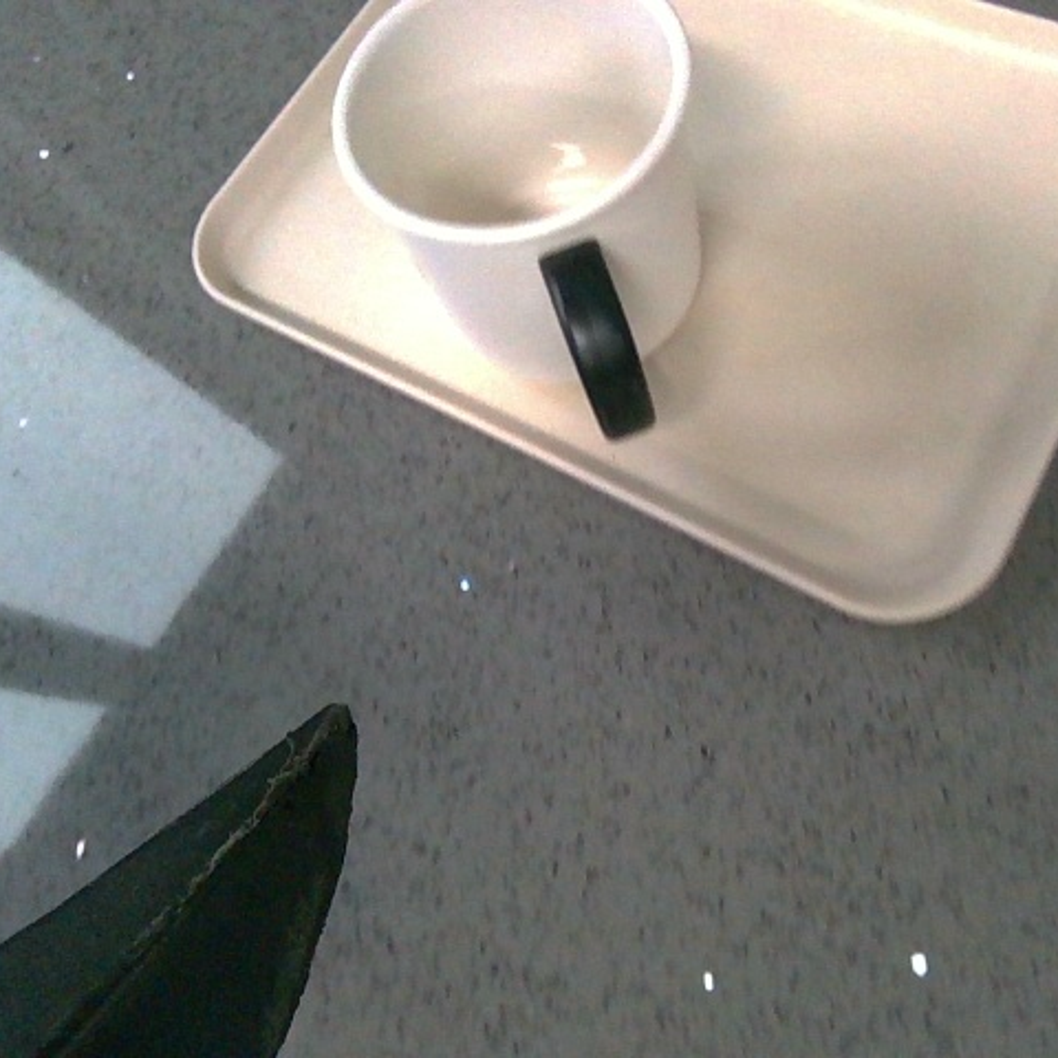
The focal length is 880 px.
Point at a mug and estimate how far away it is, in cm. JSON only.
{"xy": [508, 131], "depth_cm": 27.1}
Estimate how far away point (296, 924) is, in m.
0.085
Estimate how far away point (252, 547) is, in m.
0.294
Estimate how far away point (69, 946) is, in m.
0.063
